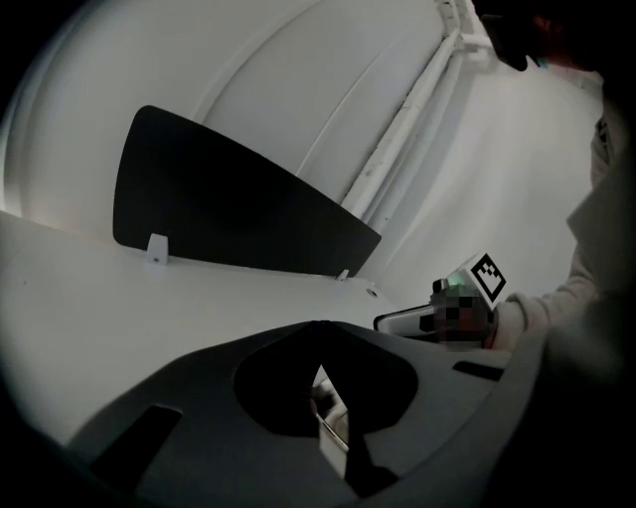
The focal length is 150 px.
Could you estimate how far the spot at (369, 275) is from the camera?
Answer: 38.9 inches
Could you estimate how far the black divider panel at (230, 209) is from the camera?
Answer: 10.3 inches
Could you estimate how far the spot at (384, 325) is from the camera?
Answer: 6.6 inches
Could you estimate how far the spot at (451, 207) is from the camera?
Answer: 28.0 inches
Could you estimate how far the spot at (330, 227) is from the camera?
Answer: 17.6 inches
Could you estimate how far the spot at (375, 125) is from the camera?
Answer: 18.6 inches
